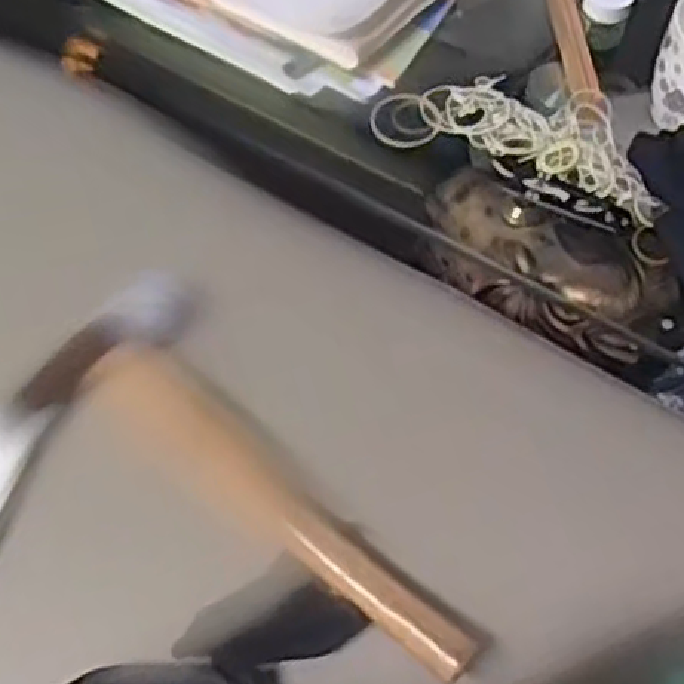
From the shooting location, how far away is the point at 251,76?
68.9 centimetres

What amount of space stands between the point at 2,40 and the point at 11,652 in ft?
2.28

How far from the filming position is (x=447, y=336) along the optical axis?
0.65 metres

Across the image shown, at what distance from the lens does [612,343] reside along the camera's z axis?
30.14 inches

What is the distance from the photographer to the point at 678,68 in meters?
0.64

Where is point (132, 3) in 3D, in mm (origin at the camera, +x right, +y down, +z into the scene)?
(-152, -246, 718)

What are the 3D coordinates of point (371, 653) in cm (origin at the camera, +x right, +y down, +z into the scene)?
(1.6, 16.7, 53.8)

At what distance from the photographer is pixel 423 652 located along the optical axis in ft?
1.68

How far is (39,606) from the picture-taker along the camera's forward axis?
52.8cm

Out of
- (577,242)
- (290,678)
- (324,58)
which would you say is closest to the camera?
(290,678)

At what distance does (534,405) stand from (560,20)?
0.972 ft

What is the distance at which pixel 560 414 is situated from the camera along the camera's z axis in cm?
63.0

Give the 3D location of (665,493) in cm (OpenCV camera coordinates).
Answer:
(19.9, 9.3, 61.4)

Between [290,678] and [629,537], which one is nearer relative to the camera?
[290,678]

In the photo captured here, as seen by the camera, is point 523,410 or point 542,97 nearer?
point 523,410

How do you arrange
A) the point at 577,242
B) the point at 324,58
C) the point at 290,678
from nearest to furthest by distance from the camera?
the point at 290,678 < the point at 324,58 < the point at 577,242

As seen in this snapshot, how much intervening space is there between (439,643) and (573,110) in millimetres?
372

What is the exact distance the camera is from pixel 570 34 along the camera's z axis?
2.346ft

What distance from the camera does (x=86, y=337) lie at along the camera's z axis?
23.60 inches

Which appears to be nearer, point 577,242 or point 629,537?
point 629,537

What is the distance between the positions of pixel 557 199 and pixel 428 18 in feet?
0.60

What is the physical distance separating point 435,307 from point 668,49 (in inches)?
8.89

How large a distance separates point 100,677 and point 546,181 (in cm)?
40.4
